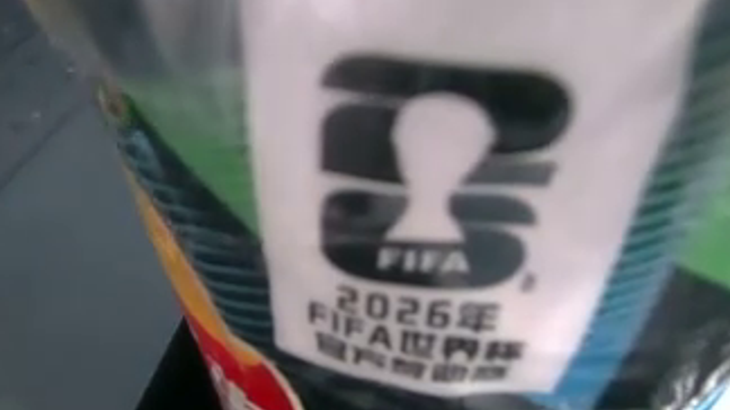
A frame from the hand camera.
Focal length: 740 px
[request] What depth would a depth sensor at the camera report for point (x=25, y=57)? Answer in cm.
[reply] 37.7
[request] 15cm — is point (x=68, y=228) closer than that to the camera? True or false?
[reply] false
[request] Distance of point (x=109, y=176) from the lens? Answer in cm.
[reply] 38.1
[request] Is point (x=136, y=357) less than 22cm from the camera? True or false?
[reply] false
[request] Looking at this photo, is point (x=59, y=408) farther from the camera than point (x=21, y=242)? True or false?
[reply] false
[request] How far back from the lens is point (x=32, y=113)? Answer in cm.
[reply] 38.5
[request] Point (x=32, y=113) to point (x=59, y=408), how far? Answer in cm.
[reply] 17.5
